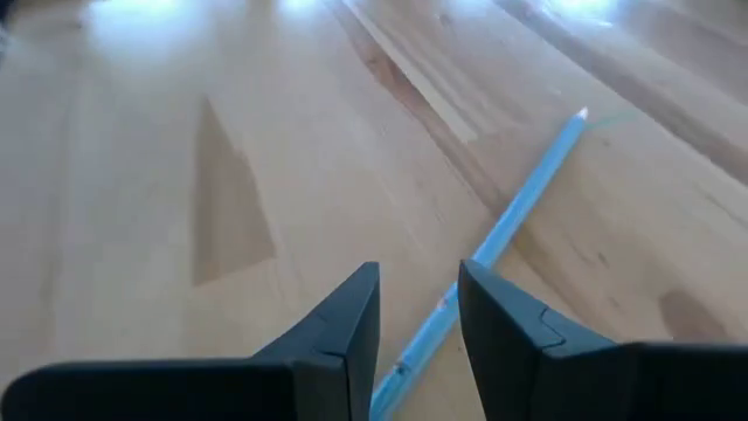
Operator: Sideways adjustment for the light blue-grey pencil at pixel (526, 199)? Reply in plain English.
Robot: The side offset from the fingertips to the light blue-grey pencil at pixel (526, 199) works out to 0.048 meters to the right.
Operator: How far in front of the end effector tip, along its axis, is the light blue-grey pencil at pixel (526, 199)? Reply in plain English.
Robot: For the fingertips to be even with the light blue-grey pencil at pixel (526, 199), the arm must advance 0.048 meters.
